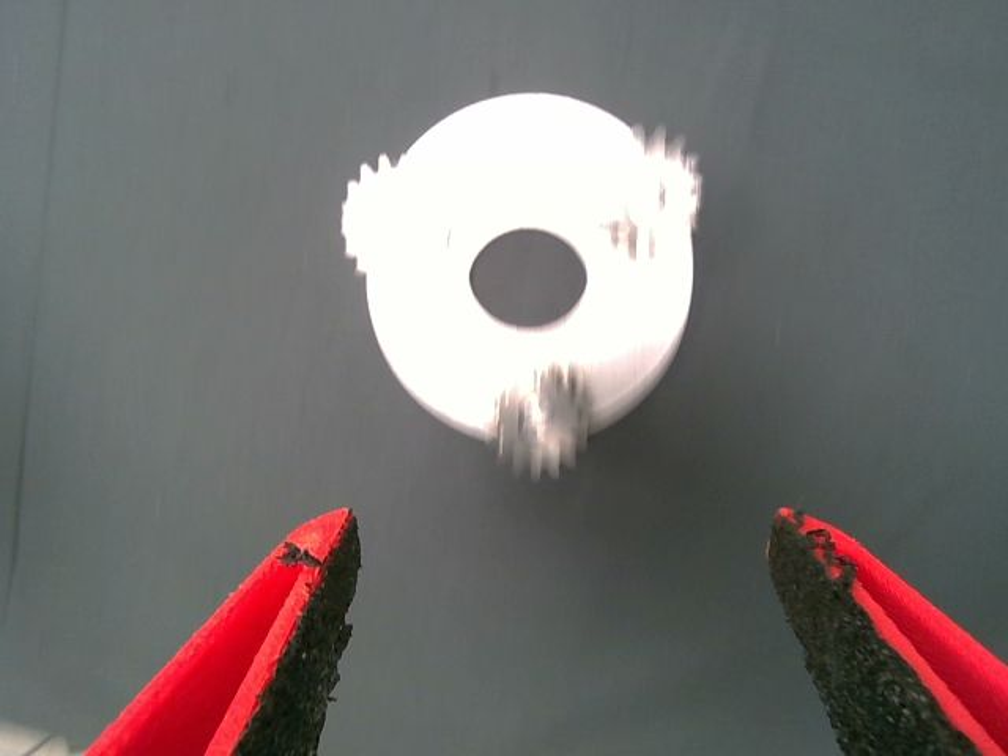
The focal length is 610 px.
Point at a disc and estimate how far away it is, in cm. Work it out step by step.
Pixel: (630, 339)
Endpoints: (380, 161), (672, 360)
Size in the image = sqrt((672 - 380)^2 + (360 - 161)^2) = 353 px
Real size: about 15.0 cm
Depth = focal length * real size / size in the image = 610 * 15.0 / 353 = 25.9 cm
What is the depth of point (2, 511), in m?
0.298
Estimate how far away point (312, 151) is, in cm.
25.9
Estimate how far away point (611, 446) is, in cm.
27.4
